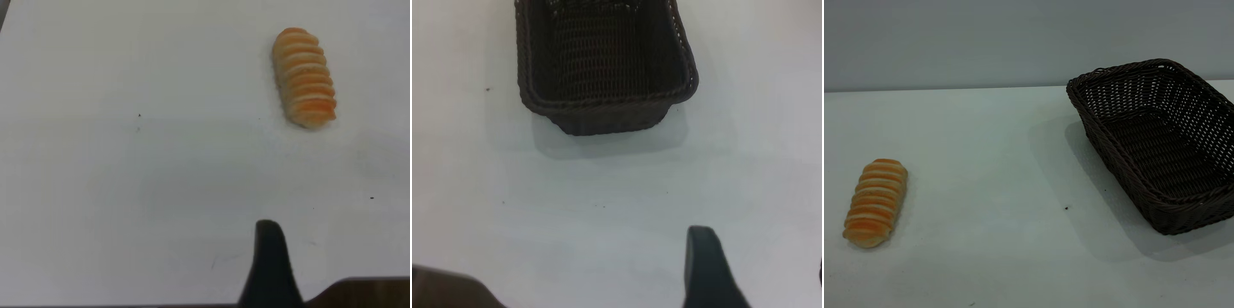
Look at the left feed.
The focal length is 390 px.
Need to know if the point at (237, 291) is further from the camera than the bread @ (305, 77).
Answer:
No
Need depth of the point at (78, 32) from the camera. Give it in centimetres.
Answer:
Approximately 55.7 centimetres
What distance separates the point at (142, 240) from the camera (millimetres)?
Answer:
Approximately 420 millimetres
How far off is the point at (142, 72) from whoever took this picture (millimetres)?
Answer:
Approximately 529 millimetres
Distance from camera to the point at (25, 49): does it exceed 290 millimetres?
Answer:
Yes
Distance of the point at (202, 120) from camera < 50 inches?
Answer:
Yes
